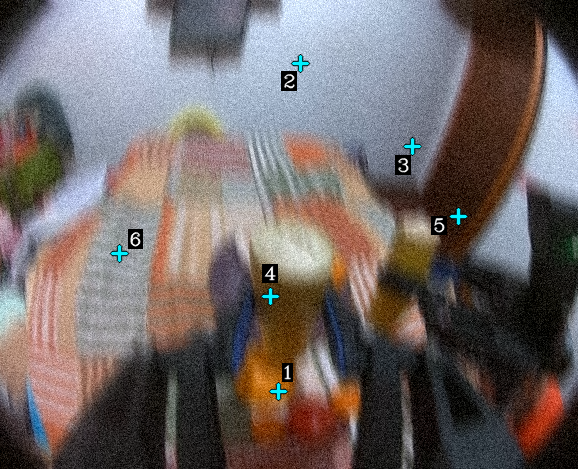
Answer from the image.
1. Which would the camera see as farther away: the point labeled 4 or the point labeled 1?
The point labeled 1.
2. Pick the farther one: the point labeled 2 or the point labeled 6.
The point labeled 2.
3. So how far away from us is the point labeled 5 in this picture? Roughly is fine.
About 160 centimetres.
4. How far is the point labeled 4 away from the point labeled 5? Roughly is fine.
About 216 centimetres.
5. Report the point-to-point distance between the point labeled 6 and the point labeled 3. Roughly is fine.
About 219 centimetres.
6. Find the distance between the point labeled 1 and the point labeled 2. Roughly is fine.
About 146 centimetres.
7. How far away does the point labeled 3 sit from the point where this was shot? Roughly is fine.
About 173 centimetres.
